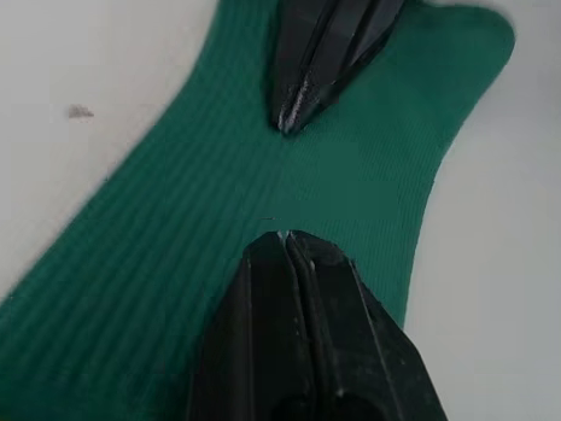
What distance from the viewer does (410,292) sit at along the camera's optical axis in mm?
118

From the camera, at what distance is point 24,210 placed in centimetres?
10.7

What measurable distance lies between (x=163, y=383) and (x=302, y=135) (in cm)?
7.3

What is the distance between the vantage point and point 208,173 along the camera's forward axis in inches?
4.29

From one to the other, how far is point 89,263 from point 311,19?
83mm

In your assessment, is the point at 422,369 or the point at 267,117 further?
the point at 267,117

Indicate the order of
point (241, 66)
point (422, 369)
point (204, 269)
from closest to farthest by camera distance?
1. point (422, 369)
2. point (204, 269)
3. point (241, 66)

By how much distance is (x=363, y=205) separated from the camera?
122mm

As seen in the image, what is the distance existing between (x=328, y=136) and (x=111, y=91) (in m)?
0.062

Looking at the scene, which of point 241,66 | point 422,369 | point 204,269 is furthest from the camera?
point 241,66

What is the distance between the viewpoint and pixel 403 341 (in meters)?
0.068

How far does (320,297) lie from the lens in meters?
0.068

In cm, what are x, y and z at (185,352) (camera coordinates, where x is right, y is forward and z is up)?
(-1.8, 8.6, -2.6)

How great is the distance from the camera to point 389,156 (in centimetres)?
13.6

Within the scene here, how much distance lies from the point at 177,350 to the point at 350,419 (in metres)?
0.039

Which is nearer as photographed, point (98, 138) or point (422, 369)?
point (422, 369)

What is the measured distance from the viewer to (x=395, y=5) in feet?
0.411

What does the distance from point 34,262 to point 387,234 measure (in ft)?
0.266

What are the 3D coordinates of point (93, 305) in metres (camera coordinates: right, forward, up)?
(-0.034, 0.084, -0.017)

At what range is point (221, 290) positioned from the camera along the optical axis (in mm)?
96

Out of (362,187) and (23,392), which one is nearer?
(23,392)

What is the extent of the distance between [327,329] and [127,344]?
0.039 metres

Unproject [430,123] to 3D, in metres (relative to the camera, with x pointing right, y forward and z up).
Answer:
(0.045, 0.147, 0.026)
